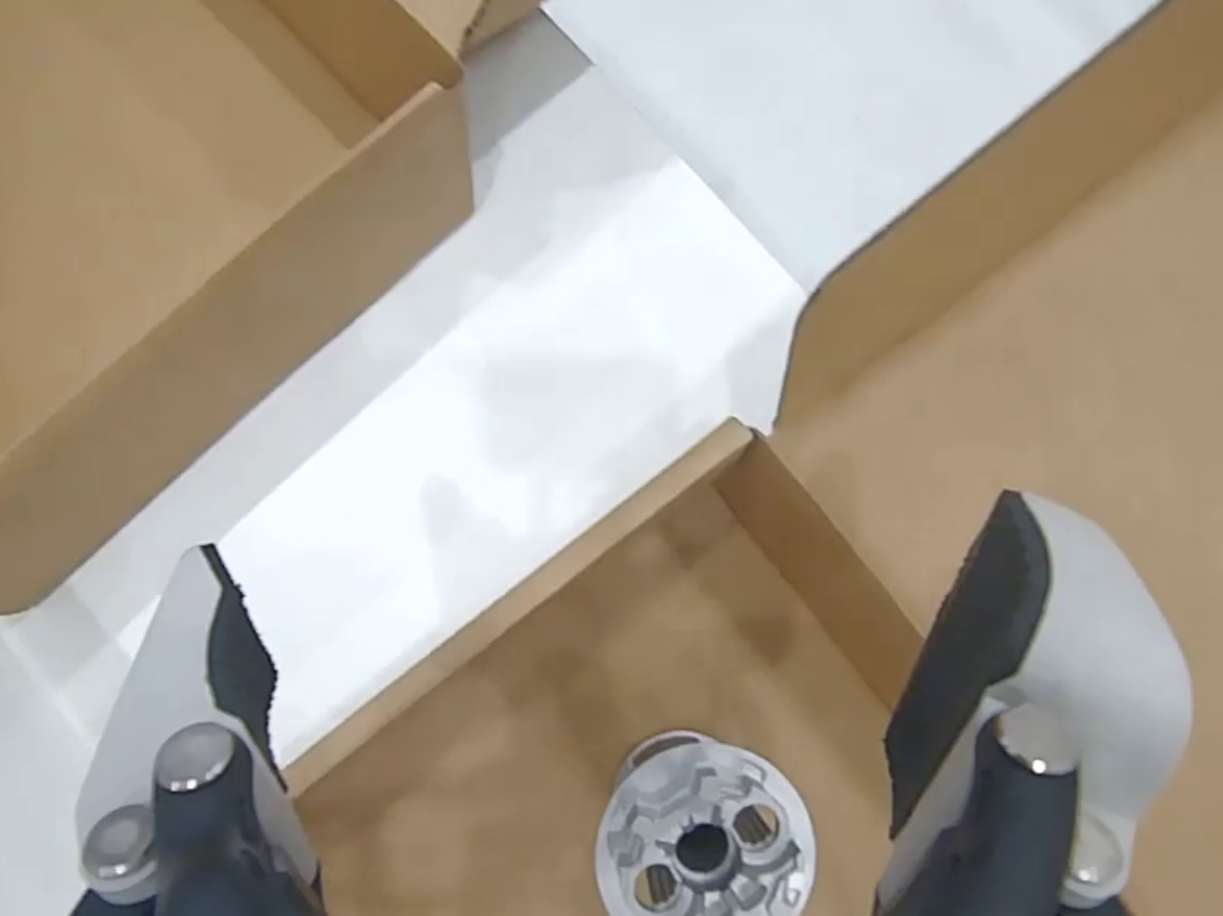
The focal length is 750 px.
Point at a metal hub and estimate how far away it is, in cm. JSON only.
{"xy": [706, 838], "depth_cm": 19.4}
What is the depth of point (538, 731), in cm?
25.0
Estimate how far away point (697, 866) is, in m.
0.194
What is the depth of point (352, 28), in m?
0.236
